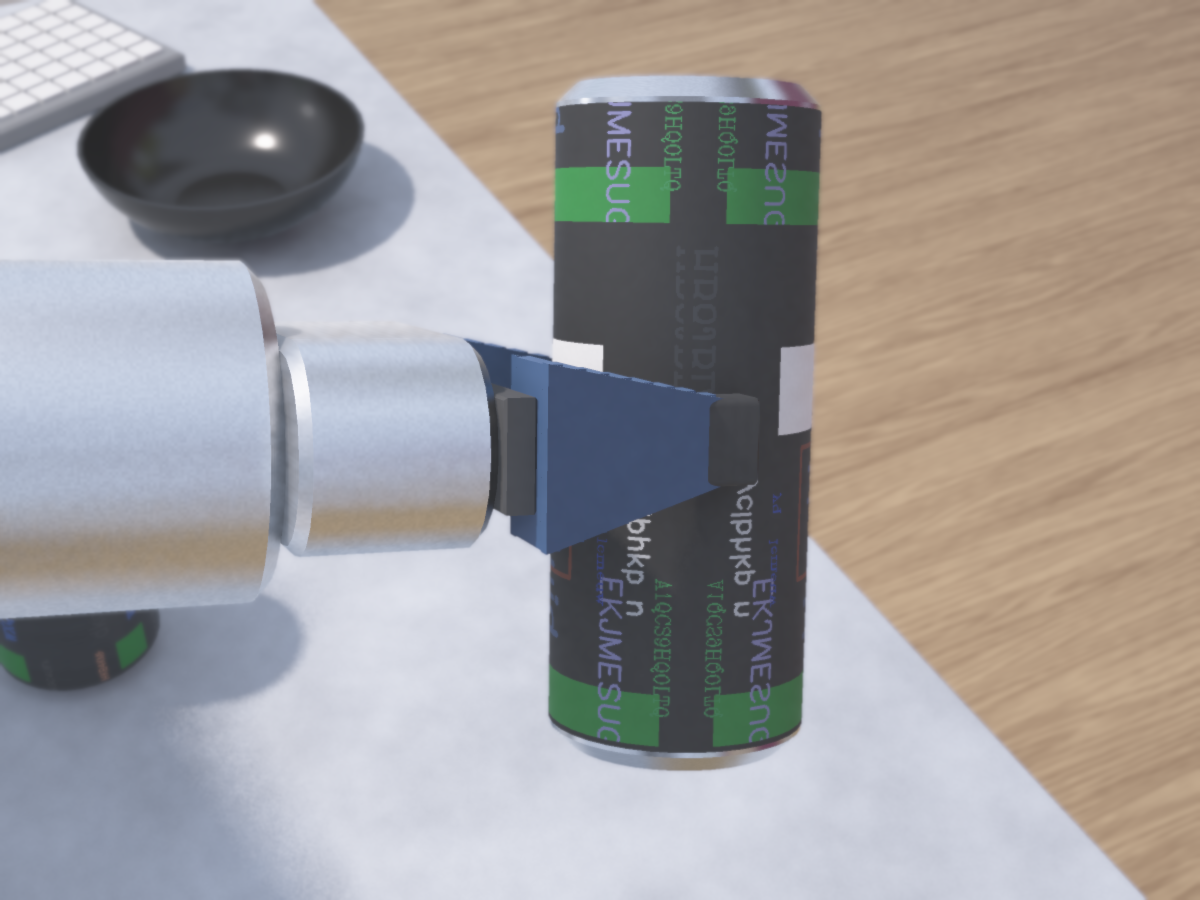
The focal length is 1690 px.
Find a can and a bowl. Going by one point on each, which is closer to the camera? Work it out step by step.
Can: at (700, 313), depth ≈ 31.5 cm
Bowl: at (222, 152), depth ≈ 100.3 cm
Compare the depths: 31.5 < 100.3
Closer to the camera: can
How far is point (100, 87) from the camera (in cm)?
105.1
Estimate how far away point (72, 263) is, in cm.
29.4
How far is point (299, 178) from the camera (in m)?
0.988
